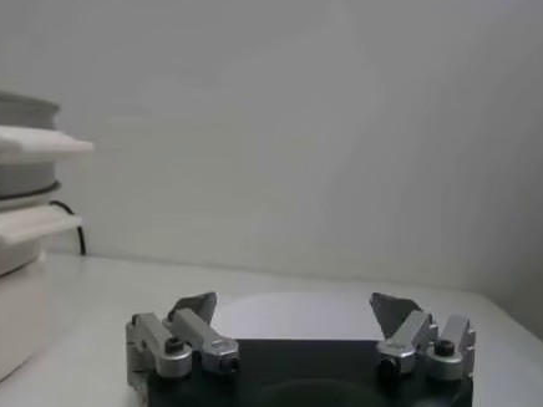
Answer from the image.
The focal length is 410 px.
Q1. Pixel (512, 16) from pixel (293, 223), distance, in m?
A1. 0.440

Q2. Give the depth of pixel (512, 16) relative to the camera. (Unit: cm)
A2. 58.1

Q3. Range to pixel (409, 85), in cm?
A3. 60.2

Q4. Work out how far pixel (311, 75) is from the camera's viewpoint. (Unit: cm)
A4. 60.5

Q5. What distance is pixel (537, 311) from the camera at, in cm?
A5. 65.1

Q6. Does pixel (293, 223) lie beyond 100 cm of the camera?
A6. no

